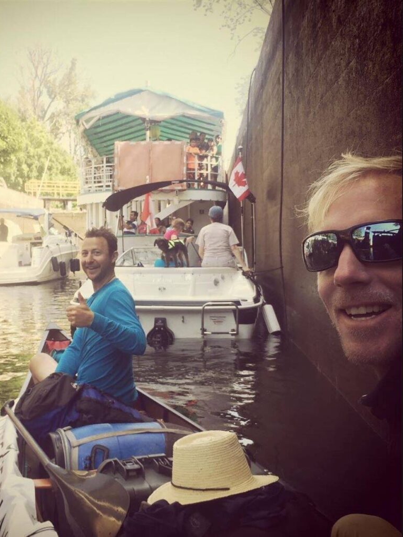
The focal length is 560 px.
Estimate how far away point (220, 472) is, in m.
1.389
